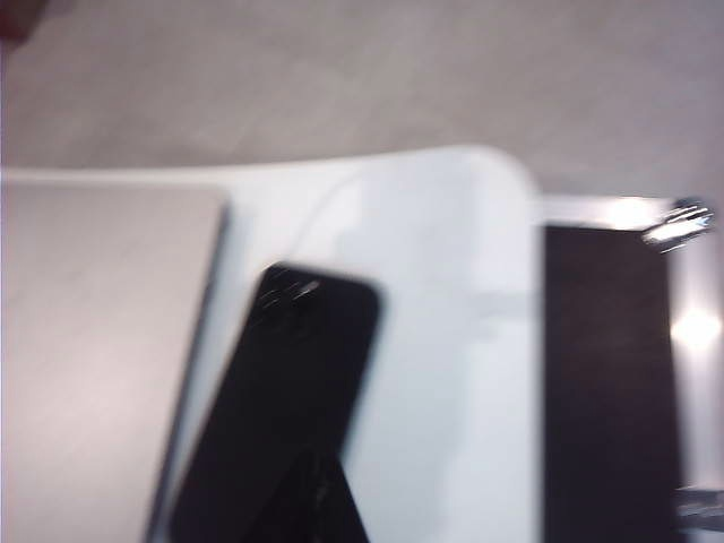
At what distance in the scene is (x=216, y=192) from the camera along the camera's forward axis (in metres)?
0.329

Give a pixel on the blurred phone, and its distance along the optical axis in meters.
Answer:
(289, 375), 0.286 meters

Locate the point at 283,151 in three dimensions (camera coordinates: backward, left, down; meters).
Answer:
(-0.374, 0.062, -0.086)

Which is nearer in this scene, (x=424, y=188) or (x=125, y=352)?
(x=125, y=352)

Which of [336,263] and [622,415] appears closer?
[622,415]

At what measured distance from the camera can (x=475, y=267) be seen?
1.036 feet

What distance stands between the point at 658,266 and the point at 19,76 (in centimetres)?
50.2

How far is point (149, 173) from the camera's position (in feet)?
1.205

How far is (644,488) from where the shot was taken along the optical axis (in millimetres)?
262

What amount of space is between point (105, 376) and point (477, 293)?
22.0 centimetres

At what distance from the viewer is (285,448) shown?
0.271 m

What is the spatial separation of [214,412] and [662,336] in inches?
9.98

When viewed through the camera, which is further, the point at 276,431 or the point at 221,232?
the point at 221,232

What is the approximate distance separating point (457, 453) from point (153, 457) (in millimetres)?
161

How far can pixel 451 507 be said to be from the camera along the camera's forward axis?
268 millimetres

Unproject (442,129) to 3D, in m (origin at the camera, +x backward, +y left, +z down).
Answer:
(-0.367, -0.053, -0.100)

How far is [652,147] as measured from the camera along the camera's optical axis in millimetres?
341

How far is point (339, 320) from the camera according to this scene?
0.300 meters
